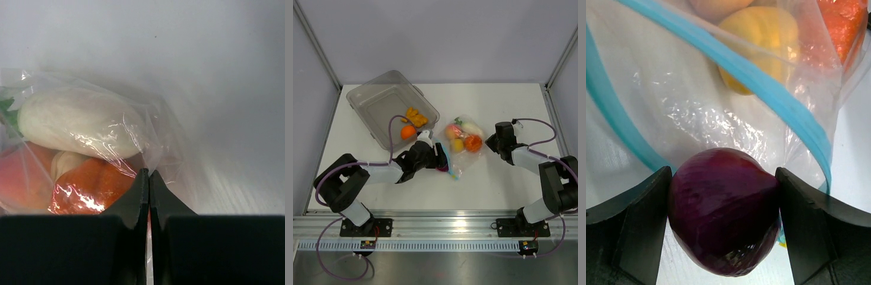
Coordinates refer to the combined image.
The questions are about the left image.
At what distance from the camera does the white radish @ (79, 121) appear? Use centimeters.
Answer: About 16.6 cm.
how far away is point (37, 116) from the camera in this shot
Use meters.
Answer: About 0.184 m.
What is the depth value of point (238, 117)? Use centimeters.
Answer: About 14.6 cm.
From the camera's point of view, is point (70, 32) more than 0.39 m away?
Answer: No.
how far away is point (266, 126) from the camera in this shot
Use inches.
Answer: About 5.4 in.
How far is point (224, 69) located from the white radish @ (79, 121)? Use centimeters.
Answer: About 10.4 cm.
